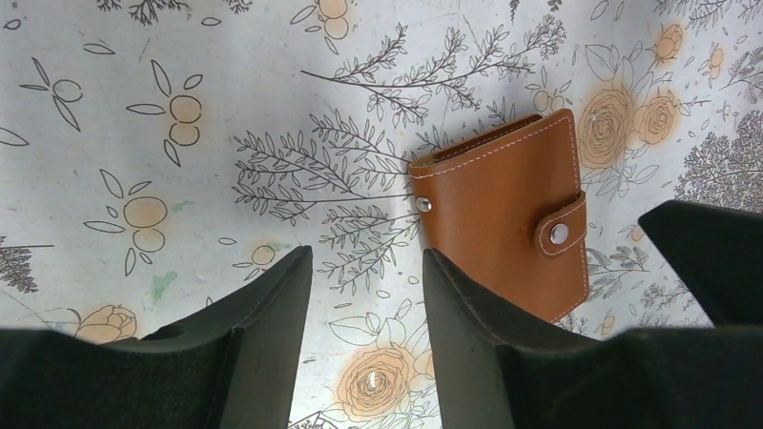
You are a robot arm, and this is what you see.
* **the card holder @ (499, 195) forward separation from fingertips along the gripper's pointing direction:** 30 millimetres
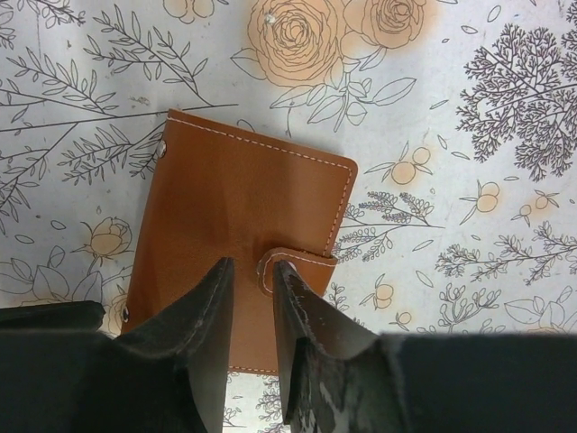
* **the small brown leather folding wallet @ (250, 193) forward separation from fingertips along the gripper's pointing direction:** 29 millimetres
